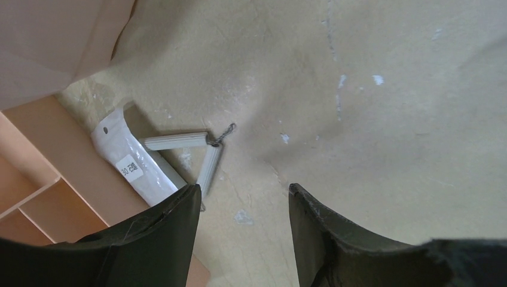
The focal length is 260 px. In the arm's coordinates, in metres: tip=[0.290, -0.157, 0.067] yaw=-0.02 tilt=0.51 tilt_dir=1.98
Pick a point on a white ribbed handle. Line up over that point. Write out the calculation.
White ribbed handle: at (187, 140)
Spot straight below the gripper: (262, 154)
Error right in the picture ≈ -0.057 m
Error up in the picture ≈ 0.009 m
Picture right, in the arm's axes = (cos(yaw), sin(yaw)) = (cos(-0.02), sin(-0.02)) = (1.000, -0.020)
Picture up, in the arm's axes = (-sin(yaw), cos(yaw)) = (0.020, 1.000)
Move = error right × picture right + error up × picture up = -0.057 × (1.000, -0.020) + 0.009 × (0.020, 1.000) = (-0.057, 0.010) m
Goal = tip + move = (0.290, -0.157) + (-0.057, 0.010) = (0.233, -0.147) m
Distance to move = √((-0.057)² + 0.010²) = 0.058 m
Lined up to begin with (within 0.02 m)? 0.058 ≥ 0.02, so no
